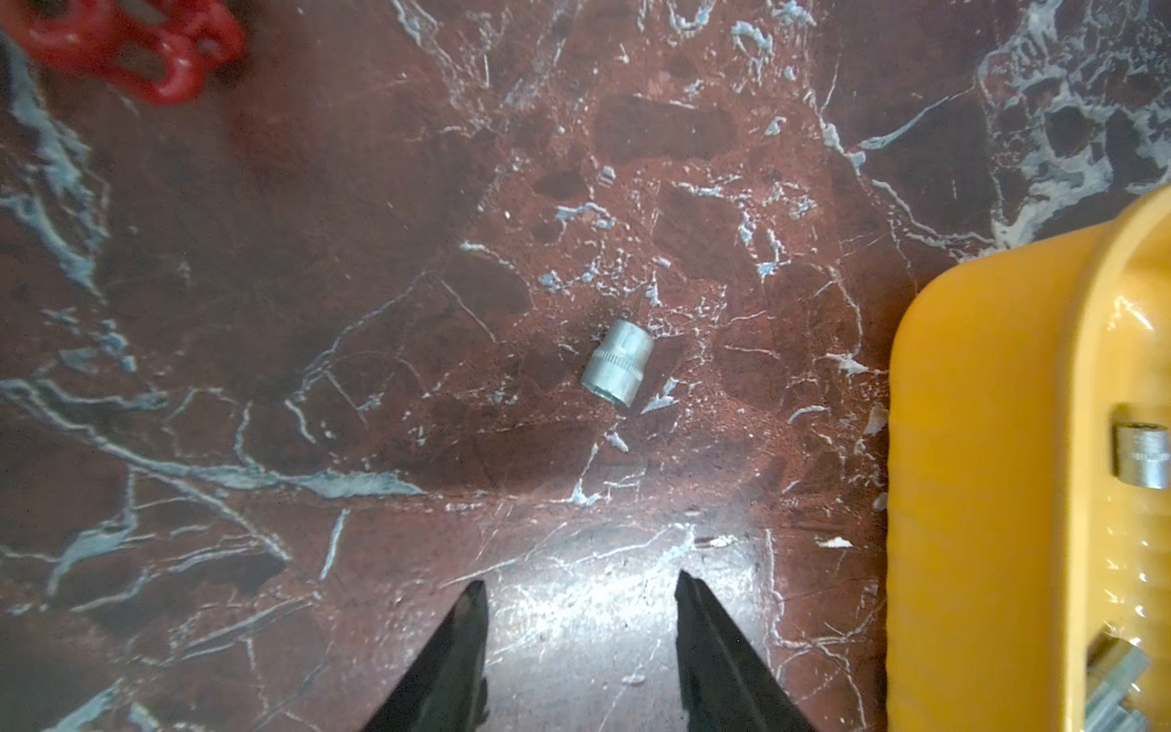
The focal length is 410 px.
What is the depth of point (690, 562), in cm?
15.3
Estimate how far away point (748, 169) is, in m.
0.152
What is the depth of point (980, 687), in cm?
12.1
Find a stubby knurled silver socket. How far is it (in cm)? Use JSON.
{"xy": [612, 377], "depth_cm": 12.9}
